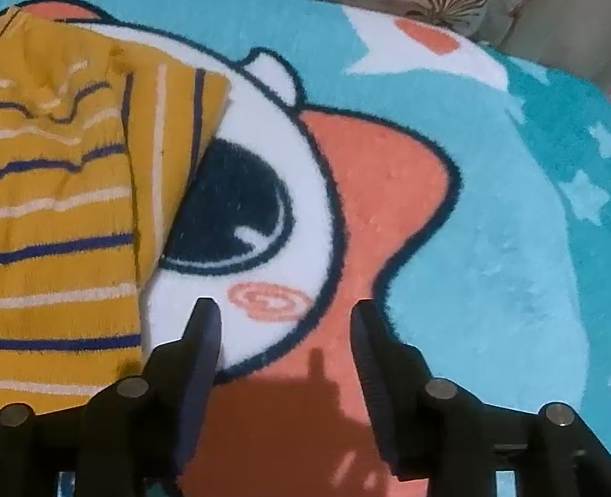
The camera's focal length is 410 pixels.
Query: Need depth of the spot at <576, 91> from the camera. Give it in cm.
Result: around 36.3 cm
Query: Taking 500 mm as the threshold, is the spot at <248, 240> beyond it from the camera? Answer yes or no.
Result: no
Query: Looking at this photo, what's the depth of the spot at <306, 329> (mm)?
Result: around 203 mm
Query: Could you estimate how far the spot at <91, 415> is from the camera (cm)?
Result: around 6.9 cm
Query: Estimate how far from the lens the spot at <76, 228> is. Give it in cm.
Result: around 15.7 cm
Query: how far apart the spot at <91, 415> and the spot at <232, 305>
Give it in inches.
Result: around 5.1 in
